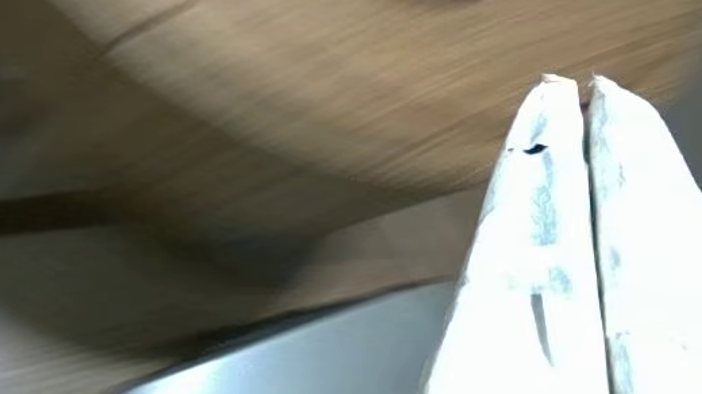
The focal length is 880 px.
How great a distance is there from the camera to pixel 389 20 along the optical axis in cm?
38.0

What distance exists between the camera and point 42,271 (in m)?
0.90

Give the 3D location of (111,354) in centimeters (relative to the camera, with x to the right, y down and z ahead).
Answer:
(-22.6, 15.1, 90.5)

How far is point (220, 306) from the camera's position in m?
0.97

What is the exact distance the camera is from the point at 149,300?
0.94 metres

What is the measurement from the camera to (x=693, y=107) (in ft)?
3.45

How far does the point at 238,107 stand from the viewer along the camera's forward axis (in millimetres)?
335

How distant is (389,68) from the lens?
374mm

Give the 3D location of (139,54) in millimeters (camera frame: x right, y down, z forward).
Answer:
(-72, -50, 321)

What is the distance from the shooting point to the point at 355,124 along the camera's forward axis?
1.175ft

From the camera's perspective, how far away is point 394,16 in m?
0.38

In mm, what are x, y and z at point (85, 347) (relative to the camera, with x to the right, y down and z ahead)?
(-247, 142, 898)
